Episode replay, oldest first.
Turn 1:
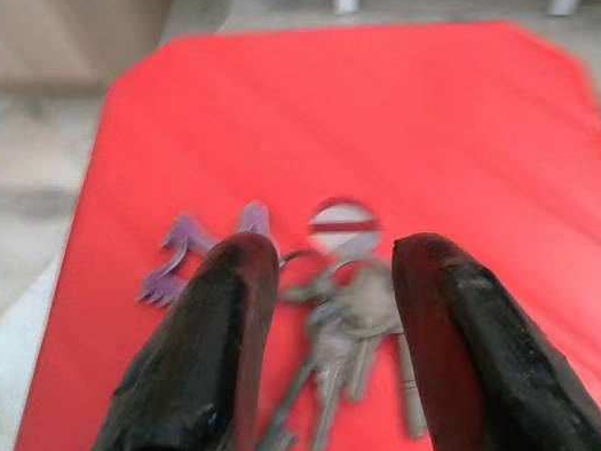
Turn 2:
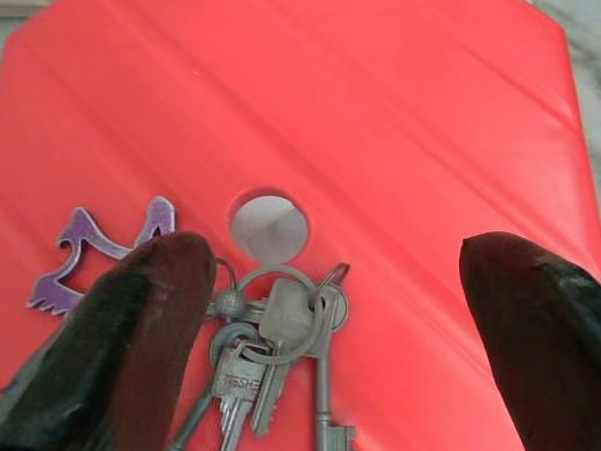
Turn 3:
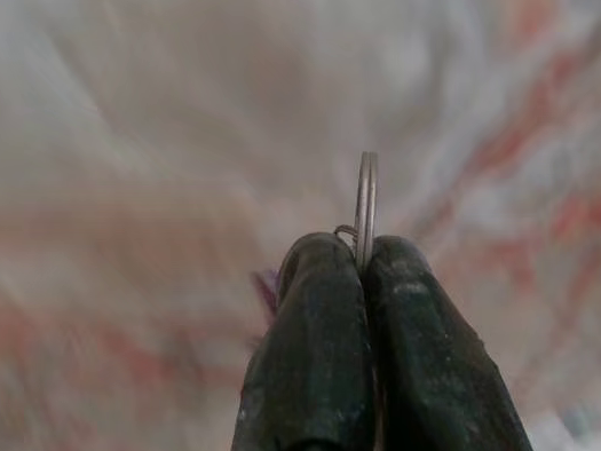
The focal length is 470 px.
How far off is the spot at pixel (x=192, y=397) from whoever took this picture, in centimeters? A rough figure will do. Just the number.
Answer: 31
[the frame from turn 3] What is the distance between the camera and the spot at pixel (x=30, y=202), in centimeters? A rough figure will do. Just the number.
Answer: 18
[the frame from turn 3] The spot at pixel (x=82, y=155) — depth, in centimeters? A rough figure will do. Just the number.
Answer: 17
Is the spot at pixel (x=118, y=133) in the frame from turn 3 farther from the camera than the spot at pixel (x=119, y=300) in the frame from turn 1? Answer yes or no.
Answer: No.
